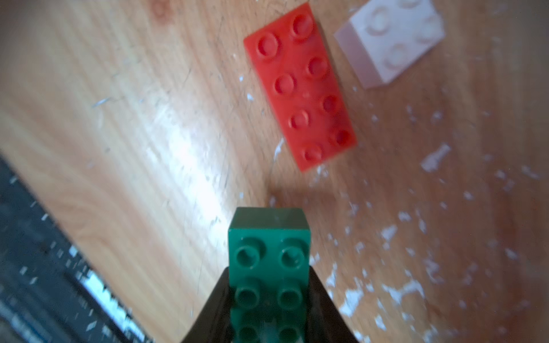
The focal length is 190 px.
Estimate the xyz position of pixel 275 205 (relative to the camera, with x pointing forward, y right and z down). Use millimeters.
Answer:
(122, 4, 22)

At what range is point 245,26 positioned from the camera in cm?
9.7

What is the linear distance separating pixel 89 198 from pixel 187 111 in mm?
78

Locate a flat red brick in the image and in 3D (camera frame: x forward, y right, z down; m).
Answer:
[299,89], at (0.086, 0.014, -0.032)

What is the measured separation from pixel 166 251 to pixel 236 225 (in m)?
0.08

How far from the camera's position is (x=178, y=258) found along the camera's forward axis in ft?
0.42

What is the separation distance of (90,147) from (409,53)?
168 mm

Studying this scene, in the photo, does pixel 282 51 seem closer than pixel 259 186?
Yes

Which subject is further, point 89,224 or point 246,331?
point 89,224

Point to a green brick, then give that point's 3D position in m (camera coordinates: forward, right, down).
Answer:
(269, 252), at (0.074, 0.000, 0.031)

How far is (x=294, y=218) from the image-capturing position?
3.29 inches

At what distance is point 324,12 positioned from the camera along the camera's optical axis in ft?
0.32

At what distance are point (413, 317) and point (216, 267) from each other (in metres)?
0.16

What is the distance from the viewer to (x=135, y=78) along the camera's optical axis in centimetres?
10.0

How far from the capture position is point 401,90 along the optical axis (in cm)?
10.9

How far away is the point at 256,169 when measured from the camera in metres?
0.12

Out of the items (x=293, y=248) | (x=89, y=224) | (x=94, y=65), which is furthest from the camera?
(x=89, y=224)

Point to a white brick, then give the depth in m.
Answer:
[392, 41], 0.084 m

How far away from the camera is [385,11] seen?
0.08 m

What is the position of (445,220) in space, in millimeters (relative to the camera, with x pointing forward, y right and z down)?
(132, 122, 34)
